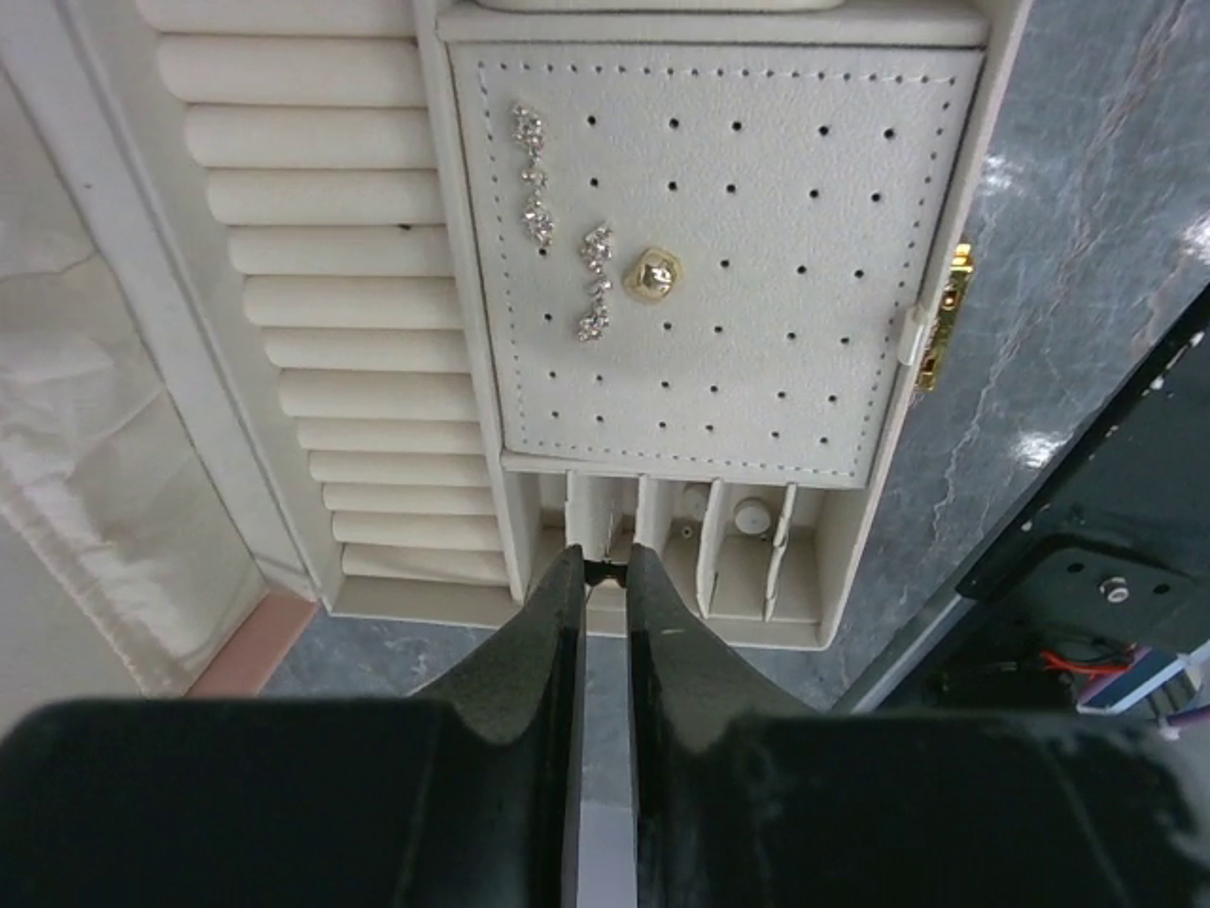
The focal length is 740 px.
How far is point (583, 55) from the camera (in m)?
0.136
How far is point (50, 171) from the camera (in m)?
0.150
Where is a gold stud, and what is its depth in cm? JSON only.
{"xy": [649, 282], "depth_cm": 16.3}
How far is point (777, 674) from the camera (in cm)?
39.2
